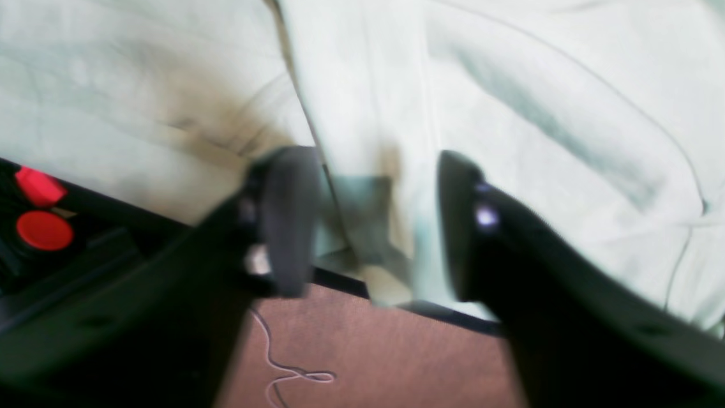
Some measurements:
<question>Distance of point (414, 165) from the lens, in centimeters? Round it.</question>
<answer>~14 cm.</answer>
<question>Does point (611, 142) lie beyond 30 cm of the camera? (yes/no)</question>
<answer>No.</answer>
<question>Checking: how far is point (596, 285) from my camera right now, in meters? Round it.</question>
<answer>~0.06 m.</answer>
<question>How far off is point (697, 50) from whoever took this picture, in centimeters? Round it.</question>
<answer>~13 cm.</answer>
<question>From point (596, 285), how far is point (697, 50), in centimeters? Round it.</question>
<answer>~13 cm.</answer>
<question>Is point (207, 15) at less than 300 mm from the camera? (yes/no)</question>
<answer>Yes.</answer>
